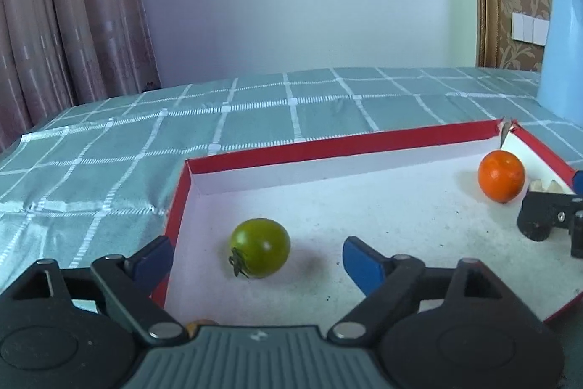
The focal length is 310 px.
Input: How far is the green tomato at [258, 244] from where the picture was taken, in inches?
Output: Roughly 6.7 inches from the viewpoint.
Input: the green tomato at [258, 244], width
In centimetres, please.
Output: roughly 3.5 centimetres
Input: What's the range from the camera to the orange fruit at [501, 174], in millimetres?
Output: That's 191 millimetres.
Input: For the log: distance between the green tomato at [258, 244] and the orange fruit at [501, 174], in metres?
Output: About 0.195 metres, straight-line.
